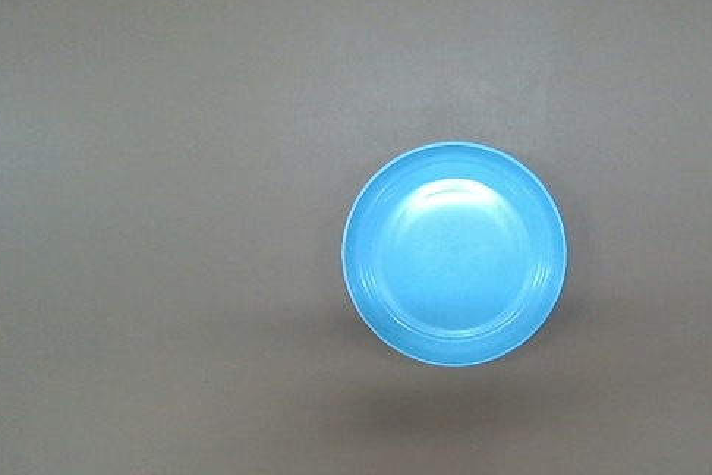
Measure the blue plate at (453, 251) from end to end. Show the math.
True size: about 19.7 cm
Endpoints: (454, 142), (454, 365)
Size in pixels = 365 - 142 = 223 px
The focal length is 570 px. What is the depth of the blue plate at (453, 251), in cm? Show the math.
Depth = focal length * true size / size in pixels = 570 * 19.7 / 223 = 50.4 cm
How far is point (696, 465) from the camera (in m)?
0.560
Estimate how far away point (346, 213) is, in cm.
51.9
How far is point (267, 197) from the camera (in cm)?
51.6
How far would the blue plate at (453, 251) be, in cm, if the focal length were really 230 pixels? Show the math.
Depth = focal length * true size / size in pixels = 230 * 19.7 / 223 = 20.3 cm
